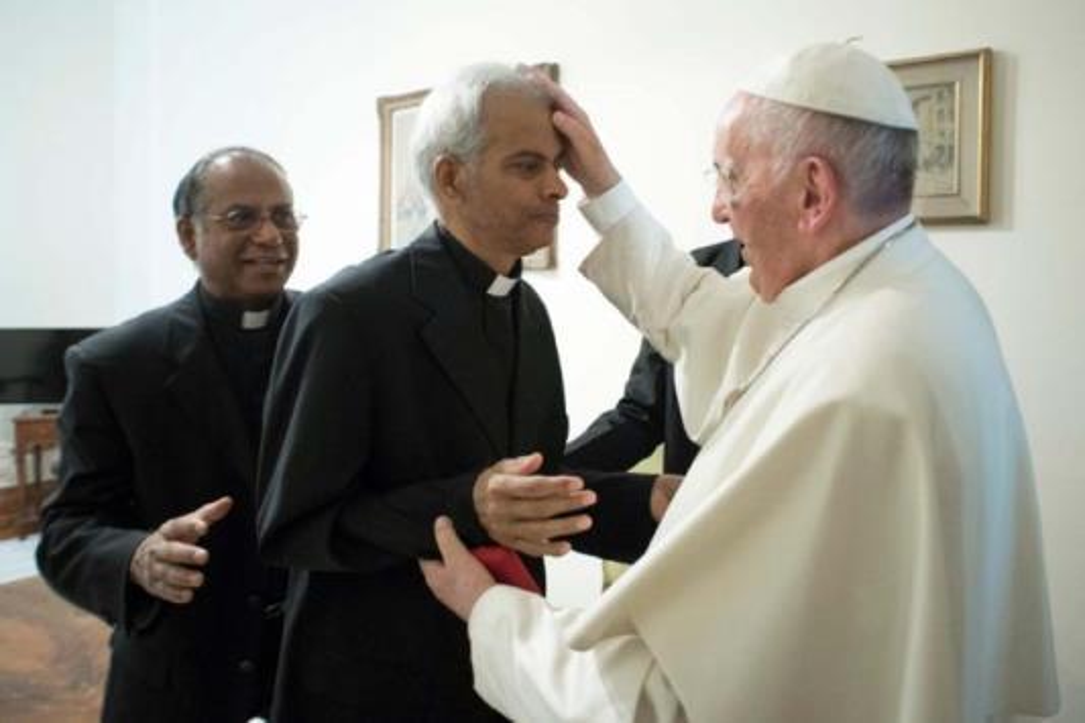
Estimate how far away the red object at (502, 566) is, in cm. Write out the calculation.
Edges: (472, 549), (540, 593)
Physical span ≈ 11.6 cm
Span in the image = √((540 - 472)² + (593 - 549)²) = 81 px
Focal length ≈ 870 px
Depth = focal length · physical span / span in the image = 870 · 11.6 / 81 = 124.6 cm
